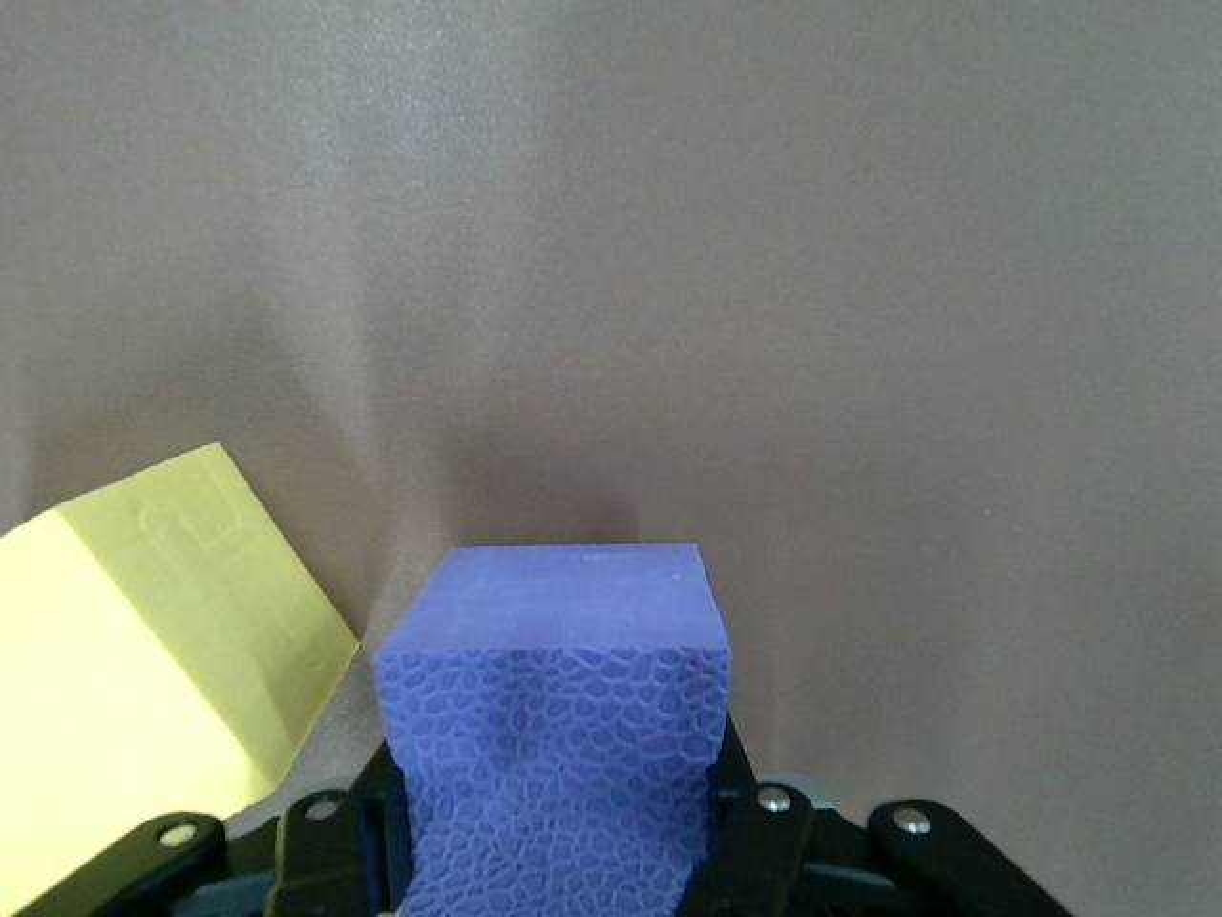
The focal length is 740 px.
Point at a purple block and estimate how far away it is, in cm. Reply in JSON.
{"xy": [554, 679], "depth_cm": 12.1}
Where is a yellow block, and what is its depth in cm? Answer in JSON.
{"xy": [176, 650], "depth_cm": 12.8}
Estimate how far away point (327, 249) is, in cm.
16.9
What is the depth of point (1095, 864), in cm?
21.9
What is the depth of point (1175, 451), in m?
0.191
